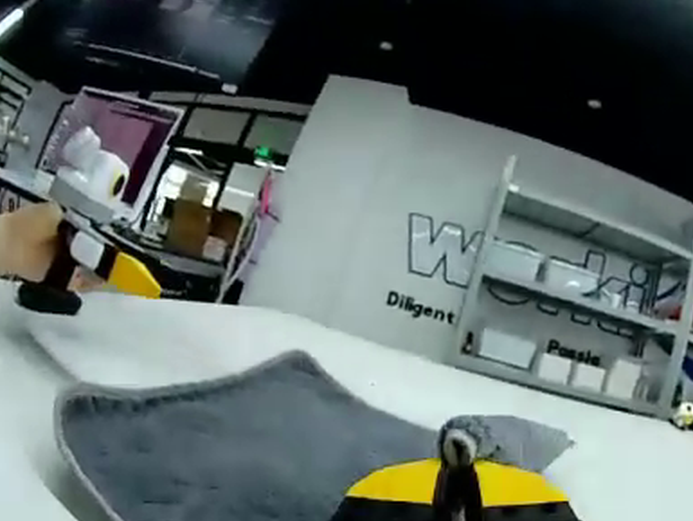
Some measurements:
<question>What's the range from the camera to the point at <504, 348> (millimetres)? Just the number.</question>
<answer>2320</answer>
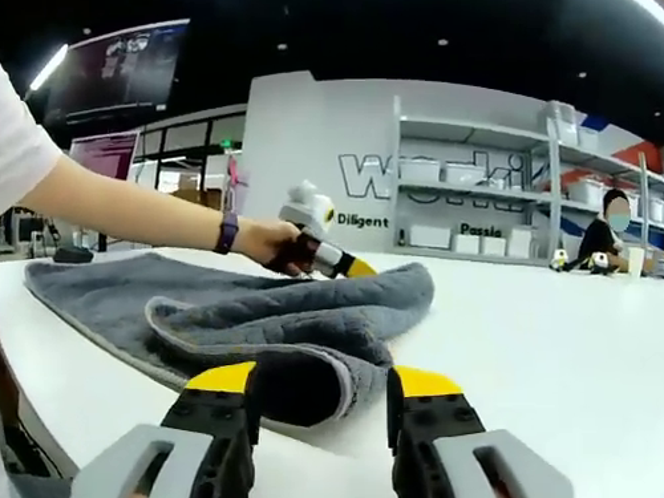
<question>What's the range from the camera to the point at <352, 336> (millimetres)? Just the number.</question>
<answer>183</answer>
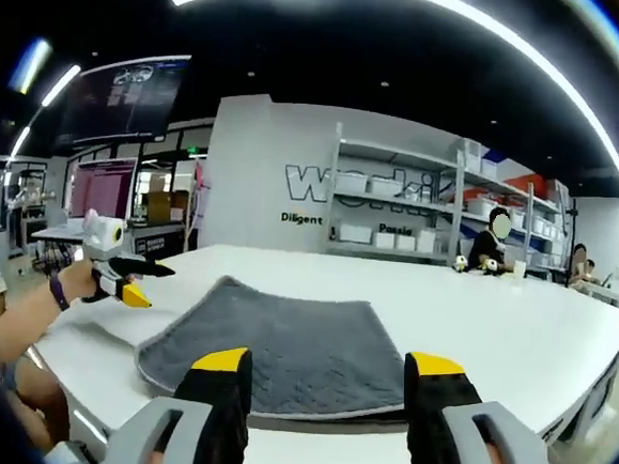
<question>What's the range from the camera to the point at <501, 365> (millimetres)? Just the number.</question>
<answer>230</answer>
